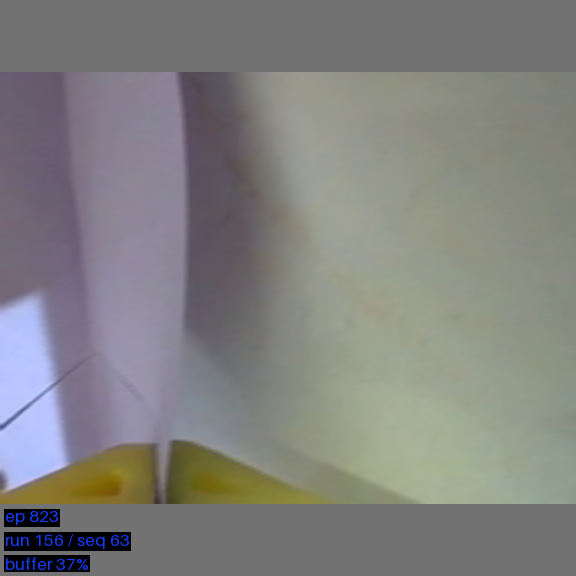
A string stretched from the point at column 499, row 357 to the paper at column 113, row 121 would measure 4 centimeters.
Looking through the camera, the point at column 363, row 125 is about 6 centimeters away.
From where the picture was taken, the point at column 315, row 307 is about 8 centimeters away.
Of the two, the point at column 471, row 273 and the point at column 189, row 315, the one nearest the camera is the point at column 471, row 273.
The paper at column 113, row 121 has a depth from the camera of 8 centimeters.
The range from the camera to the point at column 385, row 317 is 7 centimeters.
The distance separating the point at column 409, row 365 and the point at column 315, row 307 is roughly 1 centimeter.
